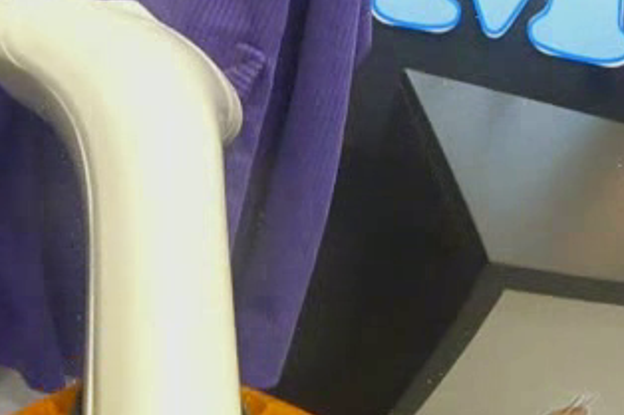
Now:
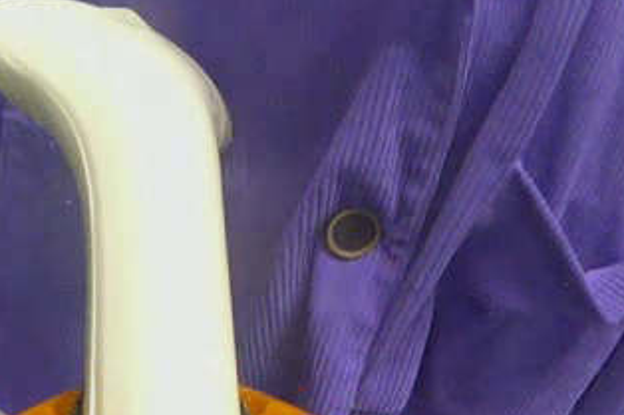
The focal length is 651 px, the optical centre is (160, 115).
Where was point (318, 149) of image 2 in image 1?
out of view
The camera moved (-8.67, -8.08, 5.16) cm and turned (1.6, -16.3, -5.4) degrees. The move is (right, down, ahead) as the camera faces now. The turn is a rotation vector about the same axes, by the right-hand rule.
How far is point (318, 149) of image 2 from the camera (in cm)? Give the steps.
Same point in image 1: out of view, so can't triangulate
Estimated depth ≈ 25.2 cm
